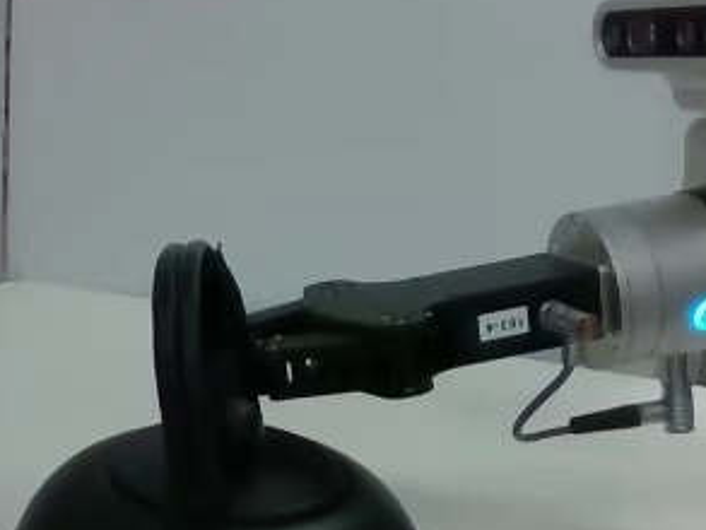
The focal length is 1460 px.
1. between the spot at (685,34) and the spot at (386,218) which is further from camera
the spot at (386,218)
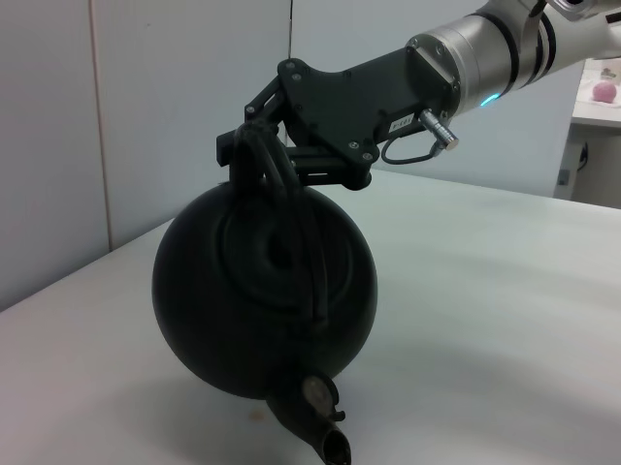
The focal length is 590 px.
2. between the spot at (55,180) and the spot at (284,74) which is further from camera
the spot at (55,180)
